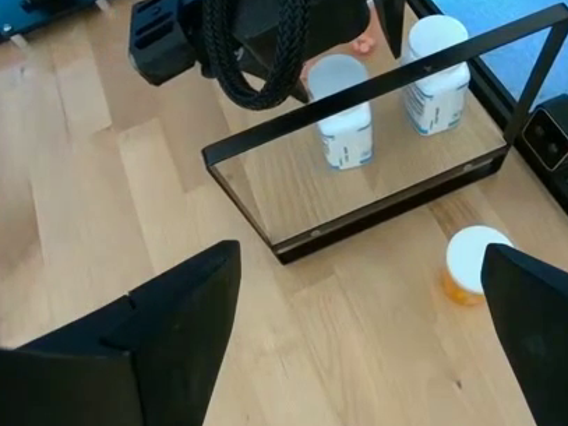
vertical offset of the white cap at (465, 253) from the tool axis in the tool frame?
8.8 centimetres down

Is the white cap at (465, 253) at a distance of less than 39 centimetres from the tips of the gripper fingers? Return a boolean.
True

